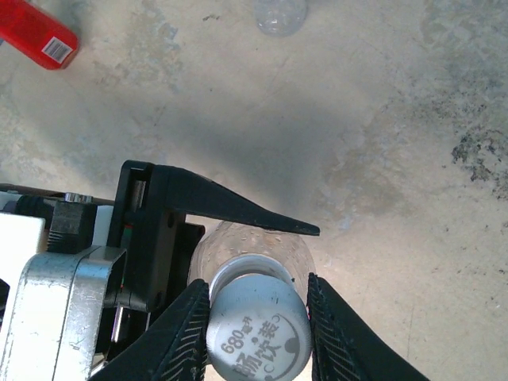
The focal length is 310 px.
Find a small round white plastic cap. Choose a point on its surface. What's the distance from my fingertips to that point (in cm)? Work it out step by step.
Where the fingertips would meet: pixel (258, 294), depth ≈ 9.6 cm
Small round white plastic cap: pixel (258, 333), depth ≈ 8.4 cm
Forward = object depth - fingertip depth = 8.4 - 9.6 = -1.2 cm
Right of the fingertips ≈ 0.0 cm
Down from the fingertips ≈ 0.7 cm
Straight-line distance = √(forward² + right² + down²) = √((-1.2)² + 0.0² + 0.7²) = 1.4 cm
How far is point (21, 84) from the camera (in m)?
0.436
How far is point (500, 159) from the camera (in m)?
0.313
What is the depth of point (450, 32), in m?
0.334
